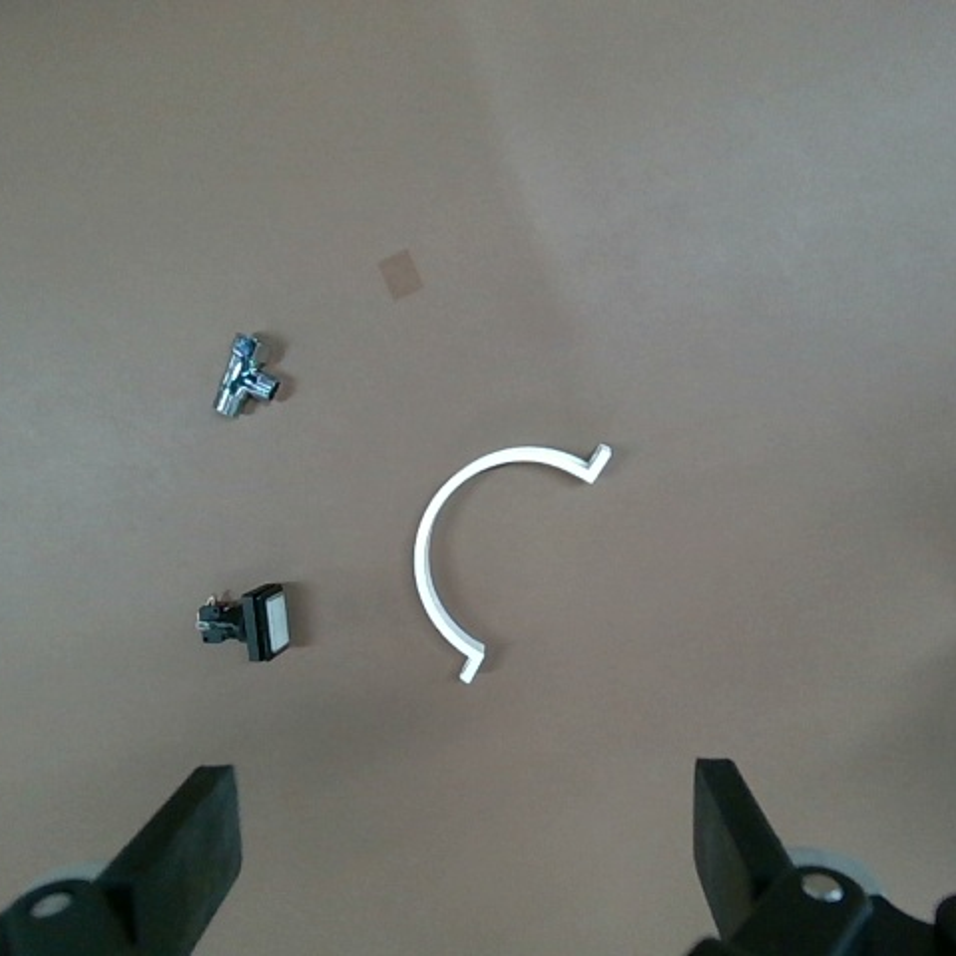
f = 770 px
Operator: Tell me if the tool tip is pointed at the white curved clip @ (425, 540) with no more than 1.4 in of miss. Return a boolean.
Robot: false
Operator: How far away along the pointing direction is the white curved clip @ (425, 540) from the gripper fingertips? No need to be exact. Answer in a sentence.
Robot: The approach-axis offset between the TCP and the white curved clip @ (425, 540) is 39 cm.
